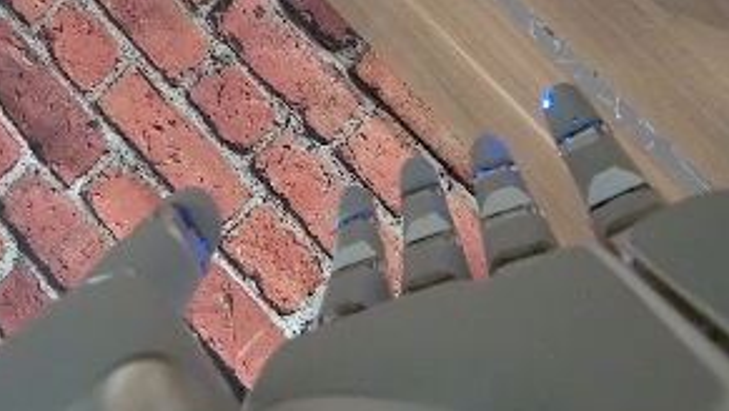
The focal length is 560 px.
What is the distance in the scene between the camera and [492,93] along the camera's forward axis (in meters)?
0.403

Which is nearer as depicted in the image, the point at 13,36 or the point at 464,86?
the point at 464,86

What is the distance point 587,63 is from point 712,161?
6.7cm

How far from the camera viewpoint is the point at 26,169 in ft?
1.757

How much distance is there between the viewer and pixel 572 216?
464mm

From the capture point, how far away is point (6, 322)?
52.7 centimetres

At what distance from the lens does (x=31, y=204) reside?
533mm

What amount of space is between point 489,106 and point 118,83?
36.8cm

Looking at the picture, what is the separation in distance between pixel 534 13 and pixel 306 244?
1.057ft

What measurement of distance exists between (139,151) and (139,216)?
0.197 ft

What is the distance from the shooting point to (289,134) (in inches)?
21.61

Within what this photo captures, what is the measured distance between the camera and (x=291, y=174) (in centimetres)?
54.6

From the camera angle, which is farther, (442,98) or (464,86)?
(442,98)

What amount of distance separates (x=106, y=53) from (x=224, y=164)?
0.165 meters

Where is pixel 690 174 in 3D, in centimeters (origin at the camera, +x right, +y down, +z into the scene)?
(15.9, -1.6, 28.8)

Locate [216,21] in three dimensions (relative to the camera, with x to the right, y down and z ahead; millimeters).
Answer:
(-154, -176, 553)

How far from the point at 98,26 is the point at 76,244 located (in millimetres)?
207

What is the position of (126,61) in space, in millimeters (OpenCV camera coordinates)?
(-247, -137, 547)

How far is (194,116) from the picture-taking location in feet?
1.797

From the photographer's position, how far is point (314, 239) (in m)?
0.544
